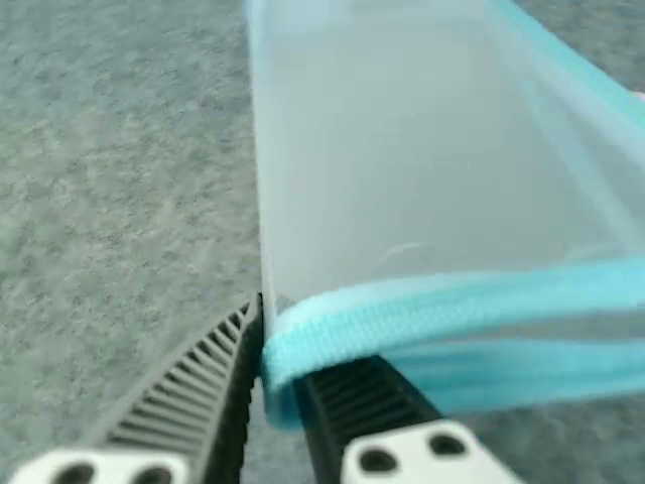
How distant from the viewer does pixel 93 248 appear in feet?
0.664

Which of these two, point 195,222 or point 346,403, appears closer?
point 346,403

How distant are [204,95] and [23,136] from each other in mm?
99

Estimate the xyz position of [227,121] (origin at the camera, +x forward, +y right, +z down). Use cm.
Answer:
(24.5, -4.7, -6.3)

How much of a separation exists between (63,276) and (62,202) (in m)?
0.046

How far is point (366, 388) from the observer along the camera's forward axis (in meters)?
0.088

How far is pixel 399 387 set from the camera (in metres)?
0.088

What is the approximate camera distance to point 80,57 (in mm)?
277

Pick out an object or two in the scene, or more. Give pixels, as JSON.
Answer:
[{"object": "pouch", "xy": [402, 150]}]

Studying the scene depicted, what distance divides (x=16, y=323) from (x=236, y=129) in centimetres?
13.4

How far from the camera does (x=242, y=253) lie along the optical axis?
20.0 centimetres

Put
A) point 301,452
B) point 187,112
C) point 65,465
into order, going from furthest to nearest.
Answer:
1. point 187,112
2. point 301,452
3. point 65,465

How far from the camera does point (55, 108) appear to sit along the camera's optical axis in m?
0.257

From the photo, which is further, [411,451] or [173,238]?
[173,238]

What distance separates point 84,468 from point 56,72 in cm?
27.0

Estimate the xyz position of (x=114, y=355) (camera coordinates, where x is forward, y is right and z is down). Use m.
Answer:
(0.173, -0.076, 0.044)

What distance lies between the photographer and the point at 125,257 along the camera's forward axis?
0.653ft

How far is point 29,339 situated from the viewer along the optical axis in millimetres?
179
